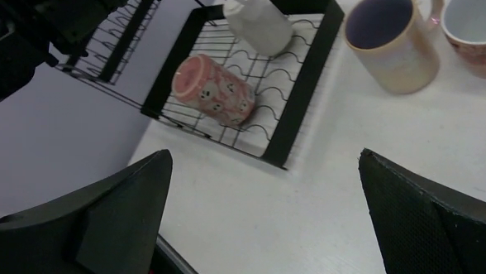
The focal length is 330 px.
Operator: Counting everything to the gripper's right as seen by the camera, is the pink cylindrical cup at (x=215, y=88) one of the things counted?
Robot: no
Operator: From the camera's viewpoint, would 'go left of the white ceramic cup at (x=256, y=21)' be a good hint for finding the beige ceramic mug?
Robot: no
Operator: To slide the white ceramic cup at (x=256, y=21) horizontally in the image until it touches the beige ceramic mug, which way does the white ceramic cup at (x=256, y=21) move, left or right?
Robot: right
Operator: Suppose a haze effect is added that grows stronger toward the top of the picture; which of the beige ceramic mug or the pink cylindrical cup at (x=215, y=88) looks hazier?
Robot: the beige ceramic mug
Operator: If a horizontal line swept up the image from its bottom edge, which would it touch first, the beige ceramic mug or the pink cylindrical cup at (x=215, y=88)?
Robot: the pink cylindrical cup
